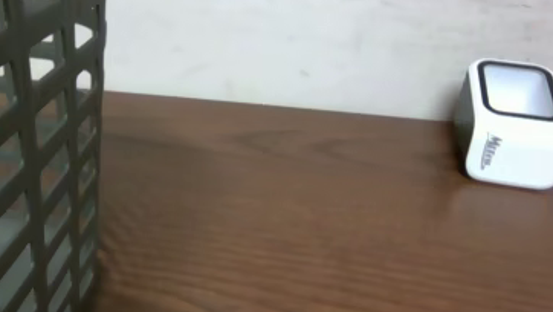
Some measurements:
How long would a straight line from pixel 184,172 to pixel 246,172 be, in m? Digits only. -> 0.057
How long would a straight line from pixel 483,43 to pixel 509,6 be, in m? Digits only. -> 0.042
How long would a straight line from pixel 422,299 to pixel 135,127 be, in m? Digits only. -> 0.319
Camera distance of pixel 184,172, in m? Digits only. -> 0.442
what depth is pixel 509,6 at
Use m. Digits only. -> 0.559
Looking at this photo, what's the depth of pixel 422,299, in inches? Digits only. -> 13.5
